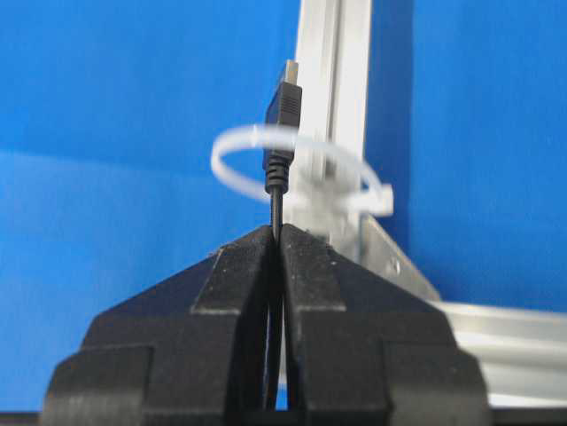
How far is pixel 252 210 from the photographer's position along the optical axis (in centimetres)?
23.6

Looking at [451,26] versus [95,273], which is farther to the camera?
[451,26]

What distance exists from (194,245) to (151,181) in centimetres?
3.4

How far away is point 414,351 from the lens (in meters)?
0.073

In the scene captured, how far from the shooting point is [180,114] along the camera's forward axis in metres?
0.253

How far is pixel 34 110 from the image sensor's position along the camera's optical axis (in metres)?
0.255

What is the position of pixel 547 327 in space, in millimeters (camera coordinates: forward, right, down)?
(190, 88, 35)

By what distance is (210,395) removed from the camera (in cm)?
6.4

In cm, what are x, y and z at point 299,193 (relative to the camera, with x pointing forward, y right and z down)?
(20.2, 0.7, -1.0)

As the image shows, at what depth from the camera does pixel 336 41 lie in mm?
236

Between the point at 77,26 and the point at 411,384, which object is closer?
the point at 411,384

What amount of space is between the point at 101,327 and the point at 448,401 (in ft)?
0.147

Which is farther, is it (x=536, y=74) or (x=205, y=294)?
(x=536, y=74)

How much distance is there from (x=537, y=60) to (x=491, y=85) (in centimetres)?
2.6

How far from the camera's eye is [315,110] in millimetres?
222

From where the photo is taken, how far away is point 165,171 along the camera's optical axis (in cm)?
24.3

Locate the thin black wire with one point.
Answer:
(275, 201)

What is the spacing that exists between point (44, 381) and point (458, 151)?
0.187 meters
